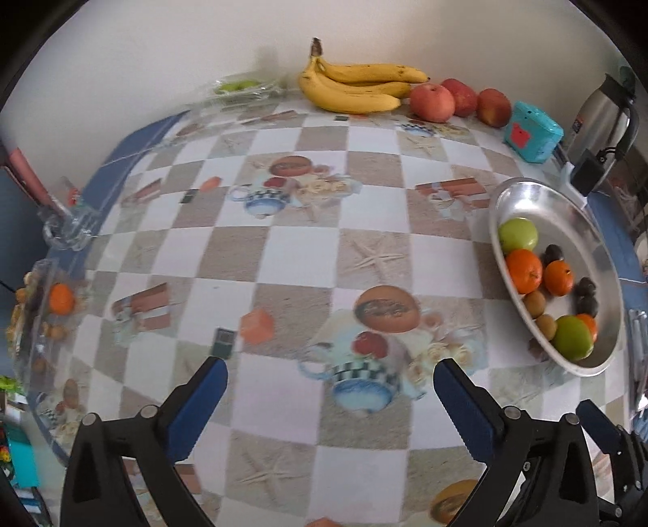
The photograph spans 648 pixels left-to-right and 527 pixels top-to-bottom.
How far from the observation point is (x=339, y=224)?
0.763 ft

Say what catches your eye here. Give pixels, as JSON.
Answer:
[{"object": "steel thermos jug", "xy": [602, 117]}, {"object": "glass ashtray", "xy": [67, 232]}]

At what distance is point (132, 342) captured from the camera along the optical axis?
19.2cm

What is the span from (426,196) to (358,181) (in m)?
0.077

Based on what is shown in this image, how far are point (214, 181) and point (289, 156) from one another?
0.334ft

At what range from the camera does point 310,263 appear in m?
0.217

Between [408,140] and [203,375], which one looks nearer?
[203,375]

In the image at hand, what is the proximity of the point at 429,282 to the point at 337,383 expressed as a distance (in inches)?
4.46

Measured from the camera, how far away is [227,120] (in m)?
0.355

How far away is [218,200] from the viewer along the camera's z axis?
0.261m

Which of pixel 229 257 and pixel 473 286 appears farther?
pixel 229 257

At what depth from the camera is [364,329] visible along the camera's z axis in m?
0.188

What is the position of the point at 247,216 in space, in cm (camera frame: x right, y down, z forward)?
(-8.5, -7.3, 24.6)

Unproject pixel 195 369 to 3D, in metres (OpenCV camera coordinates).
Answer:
(-0.112, 0.070, 0.181)

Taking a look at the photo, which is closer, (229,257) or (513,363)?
(513,363)

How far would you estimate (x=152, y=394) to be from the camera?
0.560ft

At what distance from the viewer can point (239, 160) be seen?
11.42 inches

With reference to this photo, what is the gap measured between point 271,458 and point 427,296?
180mm
